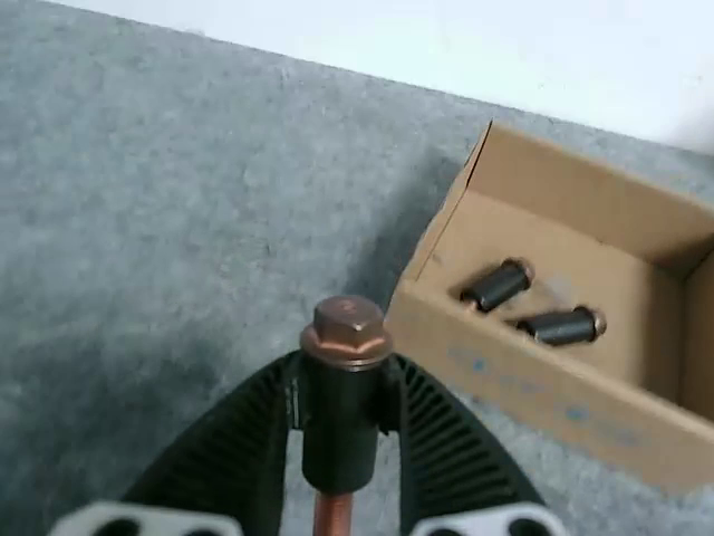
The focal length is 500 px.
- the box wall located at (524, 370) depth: 21 centimetres
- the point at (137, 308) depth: 24 centimetres
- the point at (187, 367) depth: 22 centimetres
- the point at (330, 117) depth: 38 centimetres
